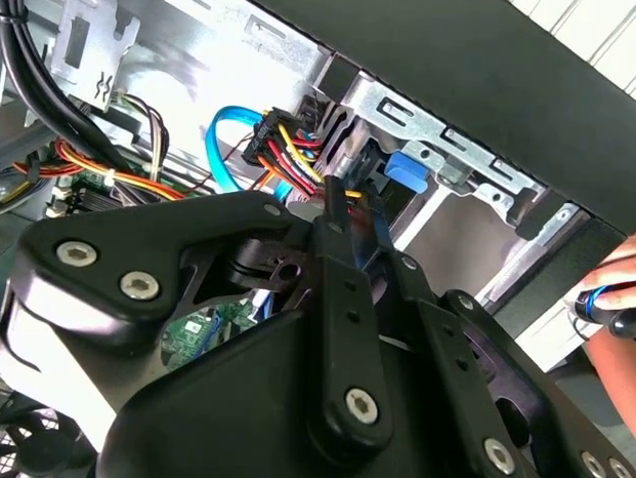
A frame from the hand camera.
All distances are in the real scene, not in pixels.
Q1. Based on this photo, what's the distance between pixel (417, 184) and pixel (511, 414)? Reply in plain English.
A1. A straight line from pixel (417, 184) to pixel (511, 414) would be 8.4 cm long.

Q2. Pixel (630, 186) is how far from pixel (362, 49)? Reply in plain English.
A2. The vector from pixel (362, 49) to pixel (630, 186) has a length of 10.7 cm.

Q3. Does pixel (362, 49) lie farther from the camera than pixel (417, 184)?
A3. nope

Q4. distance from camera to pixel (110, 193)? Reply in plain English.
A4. From the viewpoint of this photo, pixel (110, 193) is 31.3 cm away.

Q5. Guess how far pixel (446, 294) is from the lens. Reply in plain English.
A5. Relative to the camera, pixel (446, 294) sits at a depth of 12.1 cm.

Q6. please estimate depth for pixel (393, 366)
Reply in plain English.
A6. The range from the camera to pixel (393, 366) is 8.6 cm.

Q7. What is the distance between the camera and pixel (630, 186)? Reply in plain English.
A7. Pixel (630, 186) is at a depth of 14.2 cm.

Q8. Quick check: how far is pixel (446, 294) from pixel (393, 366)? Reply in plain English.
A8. The real-world distance between pixel (446, 294) and pixel (393, 366) is approximately 4.2 cm.

